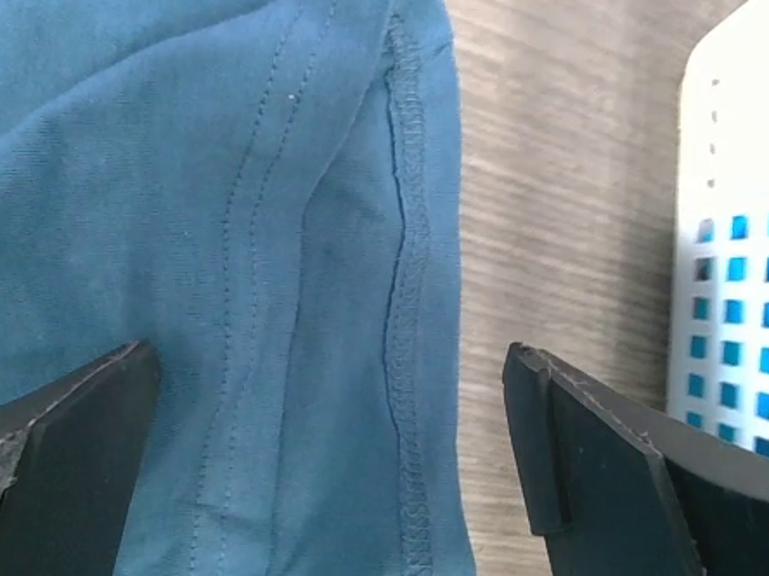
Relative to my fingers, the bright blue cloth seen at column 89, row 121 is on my left.
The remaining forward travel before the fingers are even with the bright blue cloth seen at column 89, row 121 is 1 inch.
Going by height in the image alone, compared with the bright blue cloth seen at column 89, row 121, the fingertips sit lower.
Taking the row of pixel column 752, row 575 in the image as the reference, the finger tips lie above it.
